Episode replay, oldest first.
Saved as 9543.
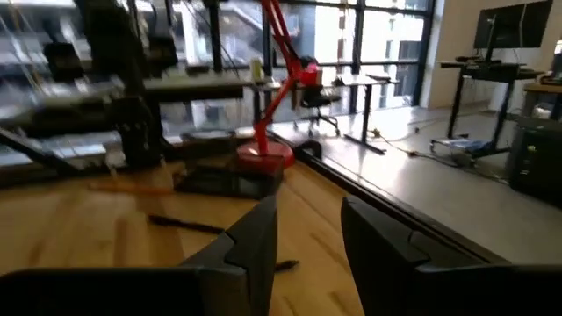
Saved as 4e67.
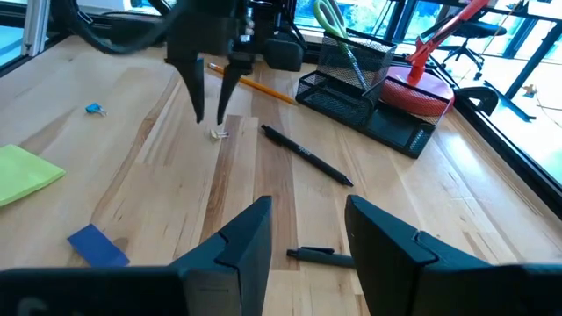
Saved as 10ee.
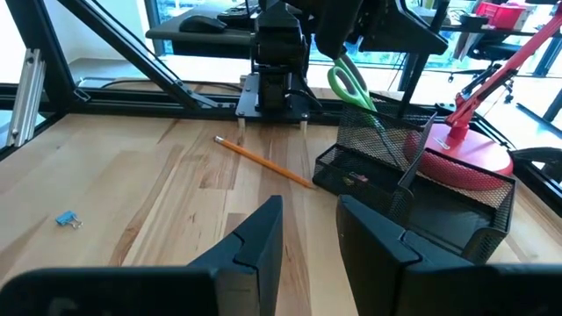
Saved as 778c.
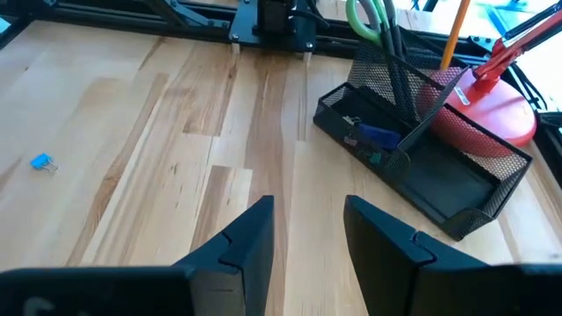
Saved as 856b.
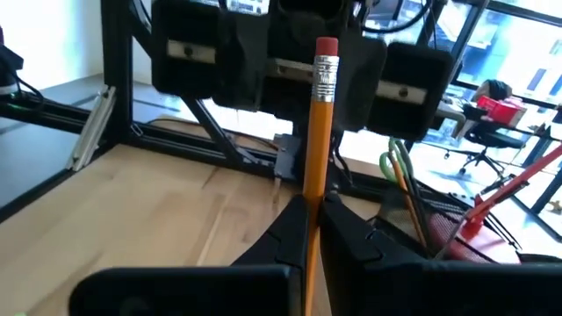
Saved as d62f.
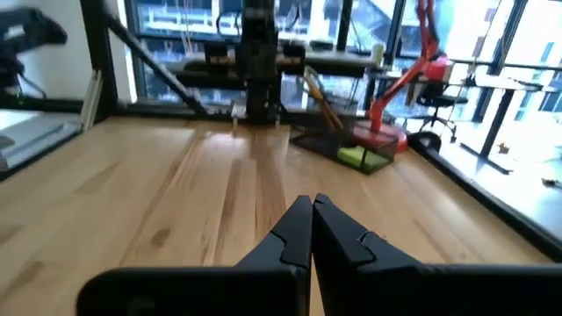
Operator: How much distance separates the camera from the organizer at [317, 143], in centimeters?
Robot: 61
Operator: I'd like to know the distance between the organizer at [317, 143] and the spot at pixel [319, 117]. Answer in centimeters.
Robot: 13
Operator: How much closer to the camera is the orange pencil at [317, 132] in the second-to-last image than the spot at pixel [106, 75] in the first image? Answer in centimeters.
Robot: 37
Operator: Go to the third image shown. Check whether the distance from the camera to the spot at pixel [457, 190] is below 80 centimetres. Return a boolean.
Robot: true
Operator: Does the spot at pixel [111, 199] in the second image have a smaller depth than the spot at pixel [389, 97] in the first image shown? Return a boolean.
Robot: true
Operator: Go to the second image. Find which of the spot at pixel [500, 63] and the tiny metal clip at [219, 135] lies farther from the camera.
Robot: spot at pixel [500, 63]
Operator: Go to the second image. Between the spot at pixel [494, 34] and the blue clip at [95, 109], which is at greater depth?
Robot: spot at pixel [494, 34]
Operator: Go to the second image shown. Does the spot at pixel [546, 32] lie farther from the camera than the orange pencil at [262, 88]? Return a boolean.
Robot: true
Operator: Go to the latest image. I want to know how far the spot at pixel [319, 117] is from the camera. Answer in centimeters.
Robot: 72
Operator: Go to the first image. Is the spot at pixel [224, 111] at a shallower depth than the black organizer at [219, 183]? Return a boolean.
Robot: false
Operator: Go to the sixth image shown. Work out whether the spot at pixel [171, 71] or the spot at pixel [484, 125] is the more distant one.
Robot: spot at pixel [484, 125]
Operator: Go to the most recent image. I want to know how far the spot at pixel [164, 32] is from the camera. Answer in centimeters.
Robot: 331
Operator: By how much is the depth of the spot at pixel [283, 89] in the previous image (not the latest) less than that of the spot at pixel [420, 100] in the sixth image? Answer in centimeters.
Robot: 329
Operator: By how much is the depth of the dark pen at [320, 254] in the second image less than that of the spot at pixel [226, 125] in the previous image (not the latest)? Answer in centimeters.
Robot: 46
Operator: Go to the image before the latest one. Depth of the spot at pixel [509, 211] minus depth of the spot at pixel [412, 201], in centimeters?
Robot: 218
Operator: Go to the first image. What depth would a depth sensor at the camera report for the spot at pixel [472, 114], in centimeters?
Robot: 433
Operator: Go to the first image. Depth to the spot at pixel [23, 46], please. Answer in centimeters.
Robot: 264
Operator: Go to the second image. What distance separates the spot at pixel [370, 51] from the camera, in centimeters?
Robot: 42
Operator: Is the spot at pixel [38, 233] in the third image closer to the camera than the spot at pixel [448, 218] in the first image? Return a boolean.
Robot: true
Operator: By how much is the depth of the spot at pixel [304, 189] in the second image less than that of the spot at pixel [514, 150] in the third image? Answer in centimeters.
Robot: 12
